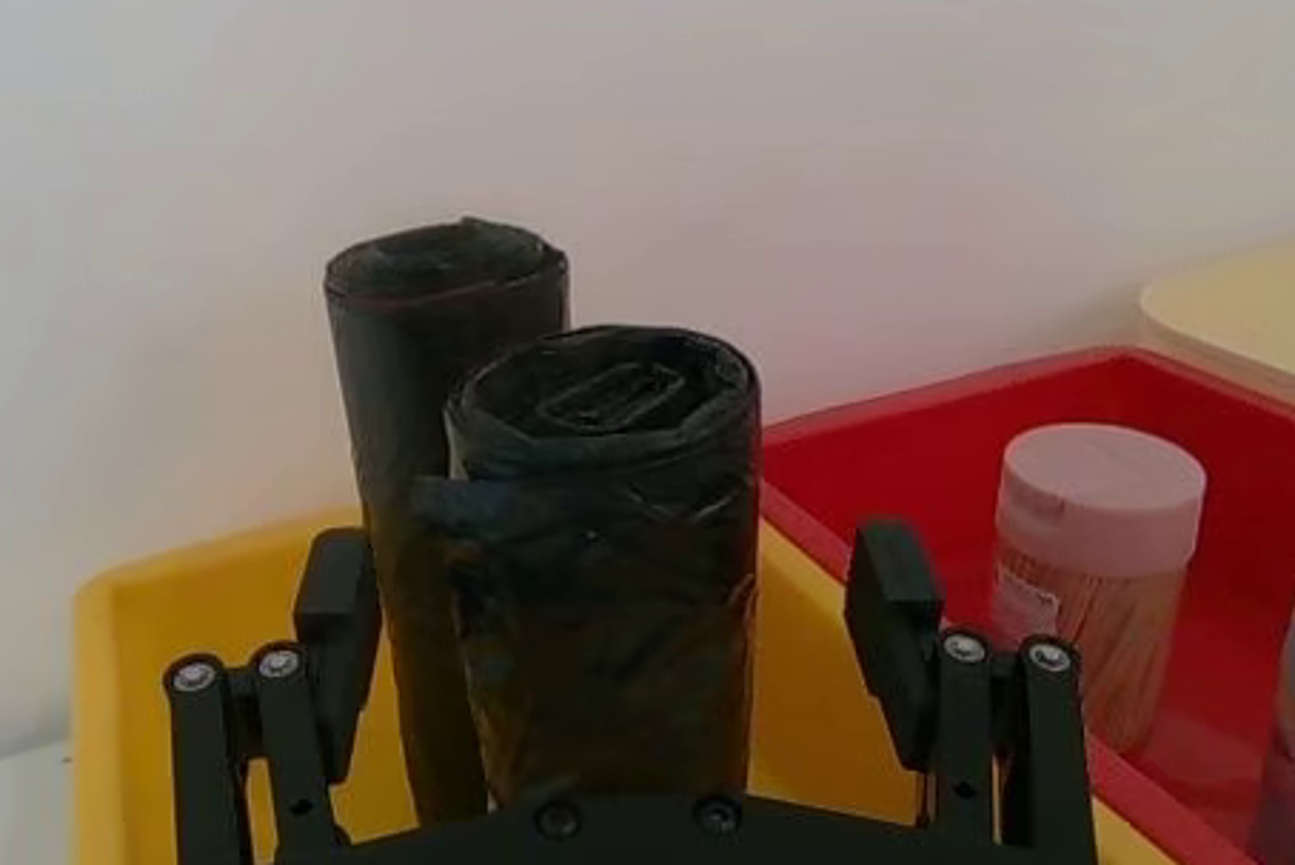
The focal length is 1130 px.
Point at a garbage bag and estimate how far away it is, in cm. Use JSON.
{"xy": [597, 512], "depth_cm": 14.2}
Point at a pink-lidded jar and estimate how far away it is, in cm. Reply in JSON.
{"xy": [1099, 512], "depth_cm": 27.2}
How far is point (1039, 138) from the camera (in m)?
0.408
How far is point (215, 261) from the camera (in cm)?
30.3
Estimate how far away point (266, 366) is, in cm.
32.0
